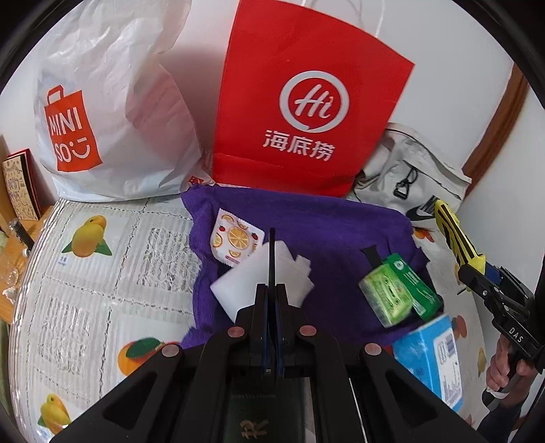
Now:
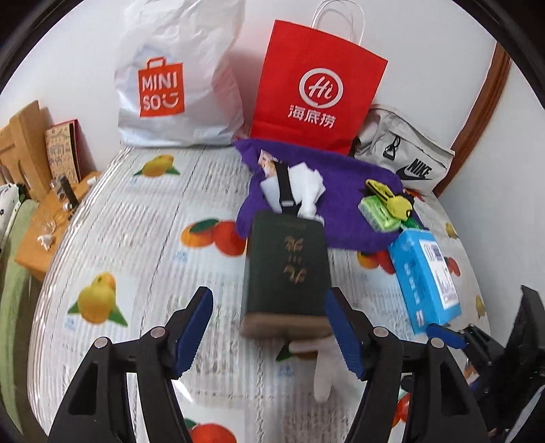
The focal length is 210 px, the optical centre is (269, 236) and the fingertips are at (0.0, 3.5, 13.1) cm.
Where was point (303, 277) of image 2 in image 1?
out of view
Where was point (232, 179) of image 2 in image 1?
[179, 259]
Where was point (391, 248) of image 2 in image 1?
[397, 345]
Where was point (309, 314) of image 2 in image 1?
out of view
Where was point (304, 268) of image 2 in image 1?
out of view
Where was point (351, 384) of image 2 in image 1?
out of view
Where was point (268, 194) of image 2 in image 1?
[224, 302]
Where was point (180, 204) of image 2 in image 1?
[112, 307]
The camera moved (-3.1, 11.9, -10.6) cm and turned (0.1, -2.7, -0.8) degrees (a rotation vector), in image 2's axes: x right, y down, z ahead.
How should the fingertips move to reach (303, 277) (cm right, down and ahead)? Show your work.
Same point in image 1: out of view, so can't triangulate
Depth by eye ≈ 18.2 cm
Right of the camera = (x − centre x) × depth / focal length = (303 − 269) × 18.2 / 210 = 2.9 cm
Down from the camera = (y − centre y) × depth / focal length = (277 − 236) × 18.2 / 210 = 3.6 cm
Offset = (right, down, depth) − fingertips = (2.9, 3.6, 18.2) − (0.0, 3.5, 13.1) = (2.9, 0.1, 5.1) cm
Is that point where the fingertips would close? no
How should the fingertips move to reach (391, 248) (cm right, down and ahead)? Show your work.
Same point in image 1: (397, 345)
Lens distortion: too large to triangulate
Depth by eye ≈ 30.3 cm
Right of the camera ≈ 20.2 cm
Down from the camera ≈ 1.9 cm
Offset = (right, down, depth) − fingertips = (20.2, 1.9, 30.3) − (0.0, 3.5, 13.1) = (20.2, -1.6, 17.2) cm
Is that point where the fingertips would close? no
